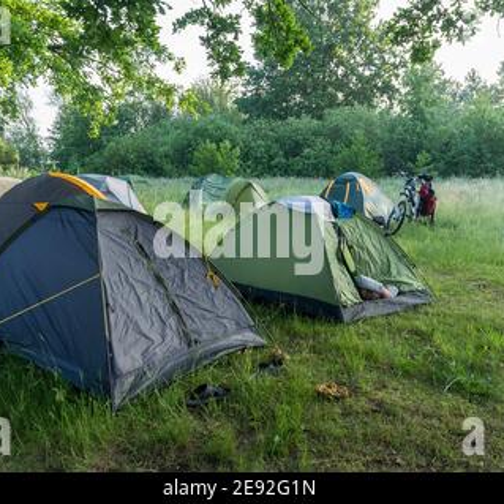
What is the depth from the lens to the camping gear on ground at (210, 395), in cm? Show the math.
Edges: (186, 405), (230, 388)
True size parallel to the image plane ≈ 32.0 cm
Size in pixels = √((230 - 186)² + (405 - 388)²) = 47 px
Focal length ≈ 520 px
Depth = focal length × true size / size in pixels = 520 × 32.0 / 47 = 354.0 cm
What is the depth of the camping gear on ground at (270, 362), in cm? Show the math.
Edges: (257, 374), (282, 351)
True size parallel to the image plane ≈ 27.1 cm
Size in pixels = √((282 - 257)² + (374 - 351)²) = 34 px
Depth = focal length × true size / size in pixels = 520 × 27.1 / 34 = 414.5 cm
